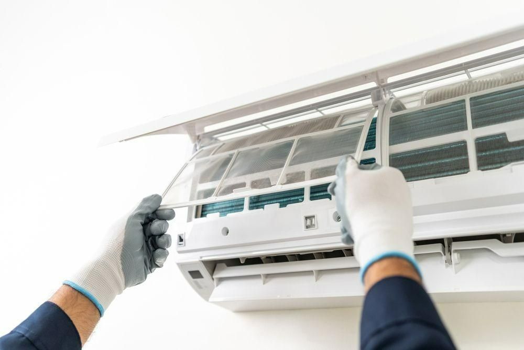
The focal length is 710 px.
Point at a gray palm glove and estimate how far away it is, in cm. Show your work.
Pixel: (127, 254)
Edges: (88, 297), (166, 209)
Size in pixels = √((166 - 88)² + (297 - 209)²) = 118 px
True size ≈ 18.9 cm
Distance from the camera = focal length · true size / size in pixels = 710 · 18.9 / 118 = 113.7 cm
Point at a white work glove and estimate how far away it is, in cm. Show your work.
Pixel: (374, 211)
Edges: (350, 156), (419, 273)
Size in pixels = √((419 - 350)² + (273 - 156)²) = 136 px
True size ≈ 17.1 cm
Distance from the camera = focal length · true size / size in pixels = 710 · 17.1 / 136 = 89.3 cm
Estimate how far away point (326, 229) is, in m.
1.044
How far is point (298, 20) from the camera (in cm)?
137.4
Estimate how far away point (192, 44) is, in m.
1.530
